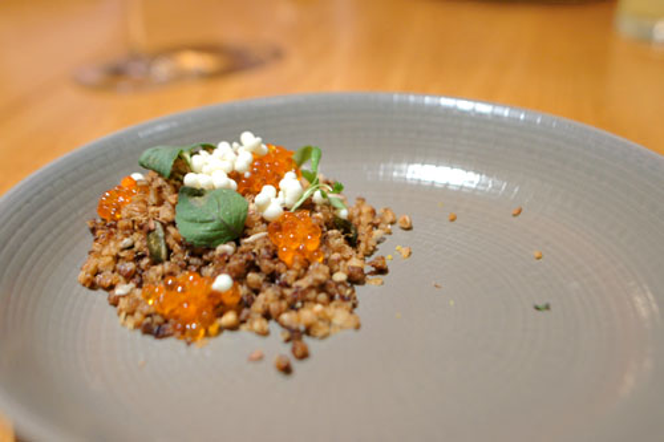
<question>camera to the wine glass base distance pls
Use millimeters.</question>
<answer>352</answer>
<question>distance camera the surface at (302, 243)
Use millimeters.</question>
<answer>201</answer>
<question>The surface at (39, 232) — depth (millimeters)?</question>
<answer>205</answer>
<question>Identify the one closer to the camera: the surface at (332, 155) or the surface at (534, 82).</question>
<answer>surface at (332, 155)</answer>
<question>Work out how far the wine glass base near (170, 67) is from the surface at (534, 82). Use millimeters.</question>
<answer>137</answer>
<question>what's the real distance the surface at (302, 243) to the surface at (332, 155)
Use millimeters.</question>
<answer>50</answer>
